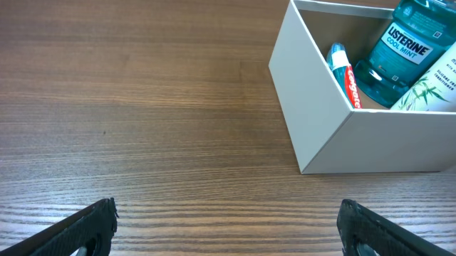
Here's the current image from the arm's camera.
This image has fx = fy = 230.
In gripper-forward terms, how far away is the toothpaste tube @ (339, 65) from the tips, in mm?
212 mm more.

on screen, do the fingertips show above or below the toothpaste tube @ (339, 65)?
The fingertips appear below the toothpaste tube @ (339, 65) in the picture.

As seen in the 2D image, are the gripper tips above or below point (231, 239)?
The gripper tips appear above point (231, 239) in the 2D image.

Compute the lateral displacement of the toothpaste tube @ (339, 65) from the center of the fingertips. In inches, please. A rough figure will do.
About 5 in to the right, I think.

